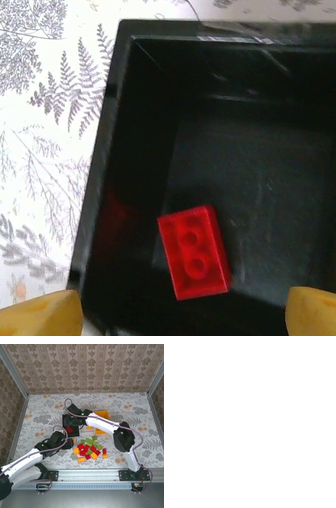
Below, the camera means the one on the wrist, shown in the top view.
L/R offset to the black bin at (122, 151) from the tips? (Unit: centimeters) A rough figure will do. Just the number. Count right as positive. -3
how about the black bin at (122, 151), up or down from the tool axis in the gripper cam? up
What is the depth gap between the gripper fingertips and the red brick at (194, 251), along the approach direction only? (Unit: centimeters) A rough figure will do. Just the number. 8
